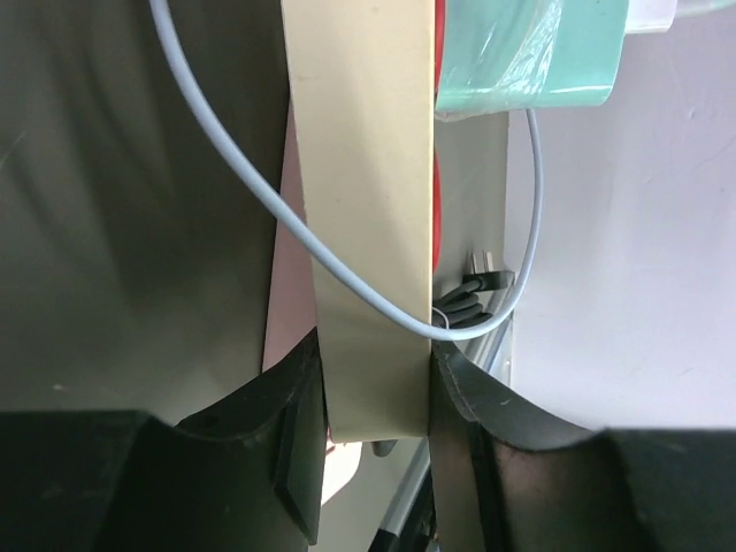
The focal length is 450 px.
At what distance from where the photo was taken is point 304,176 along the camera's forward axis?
3.69 inches

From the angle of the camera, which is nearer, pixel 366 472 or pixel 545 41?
pixel 545 41

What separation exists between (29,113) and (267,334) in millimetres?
102

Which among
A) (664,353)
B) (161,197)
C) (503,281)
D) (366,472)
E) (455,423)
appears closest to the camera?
(455,423)

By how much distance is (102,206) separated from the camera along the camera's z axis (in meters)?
0.108

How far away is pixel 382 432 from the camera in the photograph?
0.414ft

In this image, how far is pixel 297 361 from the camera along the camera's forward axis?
11.0 centimetres

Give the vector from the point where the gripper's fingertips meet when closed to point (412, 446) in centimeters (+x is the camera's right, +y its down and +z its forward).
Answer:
(3.0, 11.7, 20.9)

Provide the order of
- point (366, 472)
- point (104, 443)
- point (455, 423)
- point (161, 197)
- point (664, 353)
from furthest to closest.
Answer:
point (664, 353) → point (366, 472) → point (161, 197) → point (455, 423) → point (104, 443)

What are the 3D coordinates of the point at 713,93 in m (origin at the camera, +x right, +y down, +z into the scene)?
(0.322, -0.174, 0.421)

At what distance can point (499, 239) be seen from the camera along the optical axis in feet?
1.718

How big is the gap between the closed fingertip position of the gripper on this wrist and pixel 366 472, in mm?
169

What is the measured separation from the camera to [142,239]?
11.9cm

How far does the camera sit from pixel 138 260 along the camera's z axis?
0.390ft

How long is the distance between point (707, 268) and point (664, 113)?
0.190 m

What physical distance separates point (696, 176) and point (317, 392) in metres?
0.515

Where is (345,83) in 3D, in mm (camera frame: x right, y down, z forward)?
(-5, -37, 86)

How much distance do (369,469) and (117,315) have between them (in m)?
0.213

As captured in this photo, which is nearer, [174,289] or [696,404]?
[174,289]

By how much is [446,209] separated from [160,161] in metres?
0.244

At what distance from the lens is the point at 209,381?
0.150 meters

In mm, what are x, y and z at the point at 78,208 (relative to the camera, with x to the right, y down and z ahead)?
(-69, -16, 103)

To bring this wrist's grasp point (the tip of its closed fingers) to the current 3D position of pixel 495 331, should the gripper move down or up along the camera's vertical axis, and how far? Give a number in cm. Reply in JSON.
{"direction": "down", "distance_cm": 5.2}

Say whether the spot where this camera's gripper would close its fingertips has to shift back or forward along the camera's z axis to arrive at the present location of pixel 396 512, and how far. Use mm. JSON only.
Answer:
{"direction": "forward", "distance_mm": 204}

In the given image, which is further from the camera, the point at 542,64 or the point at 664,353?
the point at 664,353

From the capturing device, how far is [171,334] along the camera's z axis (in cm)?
13.3

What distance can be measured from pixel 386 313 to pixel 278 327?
0.248 feet
